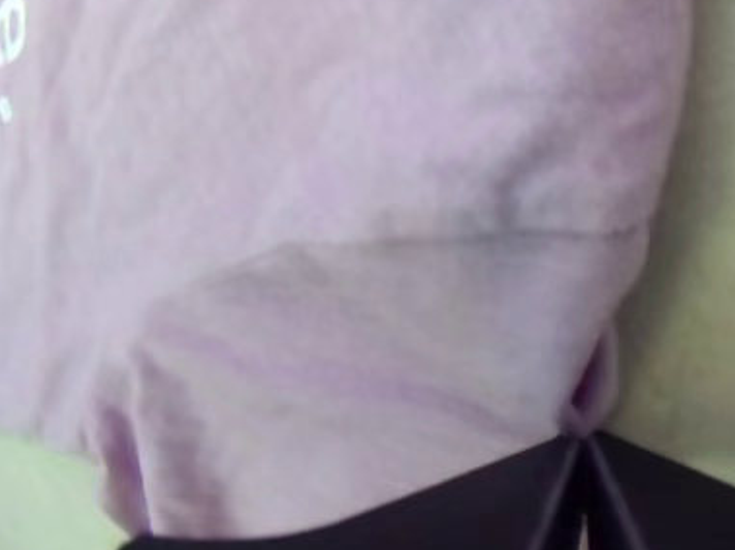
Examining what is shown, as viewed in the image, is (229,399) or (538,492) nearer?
(538,492)

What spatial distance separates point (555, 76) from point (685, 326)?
1.77 inches

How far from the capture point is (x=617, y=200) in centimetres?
8.1

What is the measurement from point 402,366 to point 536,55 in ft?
0.178

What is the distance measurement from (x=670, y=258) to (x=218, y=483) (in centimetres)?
10.7

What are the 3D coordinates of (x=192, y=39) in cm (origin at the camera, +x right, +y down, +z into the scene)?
(-3.8, -4.6, 12.7)

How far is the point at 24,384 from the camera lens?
0.209 metres

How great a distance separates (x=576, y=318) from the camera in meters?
0.089

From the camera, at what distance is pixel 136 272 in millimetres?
154

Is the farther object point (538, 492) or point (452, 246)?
point (452, 246)

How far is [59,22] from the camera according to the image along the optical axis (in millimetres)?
149

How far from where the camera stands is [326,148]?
11.1 centimetres

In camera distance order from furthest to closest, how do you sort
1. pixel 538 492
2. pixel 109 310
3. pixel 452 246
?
pixel 109 310, pixel 452 246, pixel 538 492

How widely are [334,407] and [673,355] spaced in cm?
6.0

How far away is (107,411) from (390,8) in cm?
11.5

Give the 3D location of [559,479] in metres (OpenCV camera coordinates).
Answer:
(0.021, 0.023, 0.070)

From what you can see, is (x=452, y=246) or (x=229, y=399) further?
(x=229, y=399)

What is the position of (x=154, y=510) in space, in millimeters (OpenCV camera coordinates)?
(-56, 55, 151)

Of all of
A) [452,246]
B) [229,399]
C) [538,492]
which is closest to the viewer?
[538,492]

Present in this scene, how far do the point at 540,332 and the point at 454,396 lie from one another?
0.81 inches

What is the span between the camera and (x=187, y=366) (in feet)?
0.447

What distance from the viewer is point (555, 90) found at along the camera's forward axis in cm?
8.0

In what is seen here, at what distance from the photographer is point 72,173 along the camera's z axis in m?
0.159
